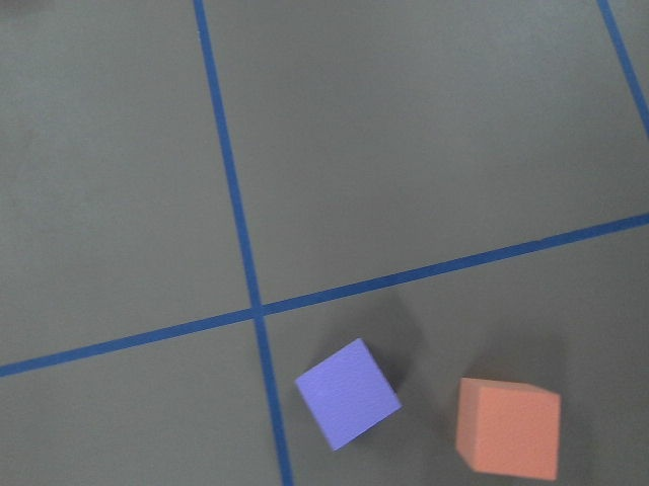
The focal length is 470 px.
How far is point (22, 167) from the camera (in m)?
0.463
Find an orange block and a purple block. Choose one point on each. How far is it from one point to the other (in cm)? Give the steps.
Orange block: at (508, 420), depth ≈ 34.7 cm
Purple block: at (346, 390), depth ≈ 36.1 cm
Offset in the image plane ≈ 12.0 cm
Depth offset = 36.1 - 34.7 = 1.4 cm
Total distance = sqrt(offset in the image plane^2 + depth offset^2) = sqrt(12.0^2 + 1.4^2) = 12.1 cm
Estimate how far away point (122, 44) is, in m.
0.479
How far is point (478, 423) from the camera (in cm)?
35.0
